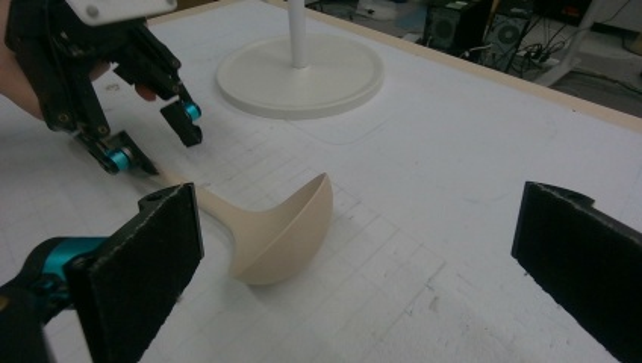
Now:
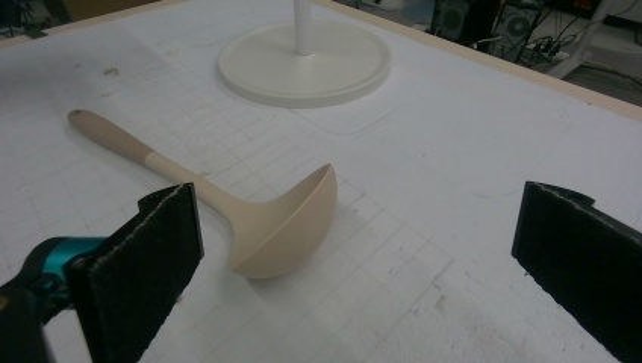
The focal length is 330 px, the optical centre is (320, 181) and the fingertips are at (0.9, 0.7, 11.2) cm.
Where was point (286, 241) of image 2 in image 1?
[286, 247]
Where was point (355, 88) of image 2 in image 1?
[349, 99]
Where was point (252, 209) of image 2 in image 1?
[252, 218]
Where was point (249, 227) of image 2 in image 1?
[249, 235]
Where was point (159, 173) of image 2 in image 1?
[161, 184]
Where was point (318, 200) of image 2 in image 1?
[315, 207]
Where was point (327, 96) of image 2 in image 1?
[323, 107]
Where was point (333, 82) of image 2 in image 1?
[328, 94]
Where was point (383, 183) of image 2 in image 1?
[378, 191]
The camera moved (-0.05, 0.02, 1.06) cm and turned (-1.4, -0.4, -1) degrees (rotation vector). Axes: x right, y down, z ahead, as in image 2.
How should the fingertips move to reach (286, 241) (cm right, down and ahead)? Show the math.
Match in image 1: (286, 247)
Lens distortion: small
Without the rotation = (286, 247) rotated by (1.4, 0.4, 1) degrees = (287, 238)
Parallax in y = 238 - 241 = -3 px, too small to triangulate
Depth ~ 16.3 cm
Right of the camera = (x - centre x) * depth / focal length = (286 - 320) * 16.3 / 330 = -1.7 cm
Down from the camera = (y - centre y) * depth / focal length = (241 - 181) * 16.3 / 330 = 3.0 cm
From the fingertips = (right, down, depth) - fingertips = (-1.7, 3.0, 16.3) - (0.9, 0.7, 11.2) = (-2.6, 2.3, 5.1) cm
Between the fingers? no
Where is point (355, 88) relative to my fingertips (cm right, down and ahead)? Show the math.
Match in image 1: (349, 99)
Lens distortion: small
Without the rotation = (349, 99) rotated by (1.4, 0.4, 1) degrees = (353, 91)
Parallax in y = 91 - 88 = 3 px, too small to triangulate
Depth ~ 34.2 cm
Right of the camera = (x - centre x) * depth / focal length = (355 - 320) * 34.2 / 330 = 3.6 cm
Down from the camera = (y - centre y) * depth / focal length = (88 - 181) * 34.2 / 330 = -9.6 cm
From the fingertips = (right, down, depth) - fingertips = (3.6, -9.6, 34.2) - (0.9, 0.7, 11.2) = (2.7, -10.3, 23.0) cm
Between the fingers? no
